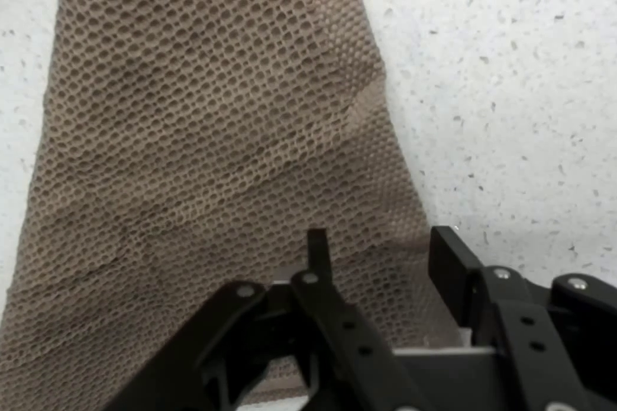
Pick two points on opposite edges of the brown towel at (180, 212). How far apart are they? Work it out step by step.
Physical span ≈ 19.2 cm
Endpoints: (26, 212), (423, 212)
Span in the image = 423 - 26 = 397 px
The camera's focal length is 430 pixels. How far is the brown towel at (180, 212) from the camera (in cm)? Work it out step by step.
Distance = focal length · physical span / span in the image = 430 · 19.2 / 397 = 20.8 cm
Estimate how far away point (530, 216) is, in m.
0.185
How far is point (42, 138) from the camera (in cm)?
20.4
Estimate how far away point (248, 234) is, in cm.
20.6
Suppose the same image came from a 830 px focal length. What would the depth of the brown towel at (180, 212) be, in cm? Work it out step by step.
Distance = focal length · physical span / span in the image = 830 · 19.2 / 397 = 40.1 cm
